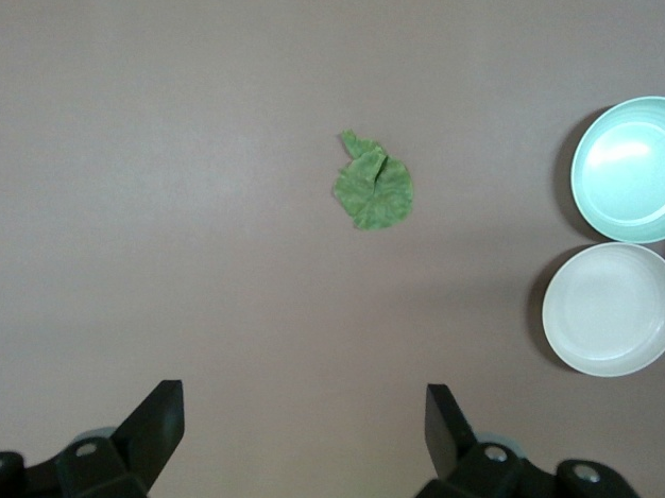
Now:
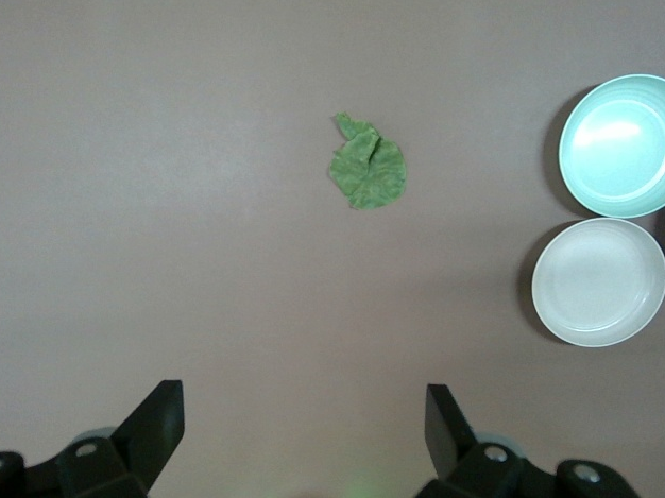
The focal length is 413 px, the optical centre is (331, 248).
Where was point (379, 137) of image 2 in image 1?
[386, 156]
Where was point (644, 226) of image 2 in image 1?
[658, 252]
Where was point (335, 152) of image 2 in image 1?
[340, 171]
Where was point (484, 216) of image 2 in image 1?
[493, 238]
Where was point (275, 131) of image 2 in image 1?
[279, 147]
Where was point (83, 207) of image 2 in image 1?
[78, 223]
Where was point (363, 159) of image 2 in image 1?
[369, 179]
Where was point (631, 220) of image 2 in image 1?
[645, 245]
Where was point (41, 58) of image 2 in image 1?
[40, 70]
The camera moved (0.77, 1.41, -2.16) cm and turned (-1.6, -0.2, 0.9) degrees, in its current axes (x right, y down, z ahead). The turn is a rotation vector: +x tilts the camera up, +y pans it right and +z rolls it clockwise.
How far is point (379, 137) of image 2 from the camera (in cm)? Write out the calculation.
Same point in image 1: (386, 156)
Lens distortion: small
Without the rotation = (386, 156) rotated by (1.6, 0.2, -0.9) degrees = (386, 143)
Disparity in x = 386 - 379 = 7 px, too small to triangulate
Depth by eye: about 59.4 cm
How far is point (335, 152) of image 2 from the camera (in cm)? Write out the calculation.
Same point in image 1: (340, 171)
Lens distortion: small
Without the rotation = (340, 171) rotated by (1.6, 0.2, -0.9) degrees = (340, 159)
Disparity in y = 159 - 152 = 7 px, too small to triangulate
Depth by eye: about 61.1 cm
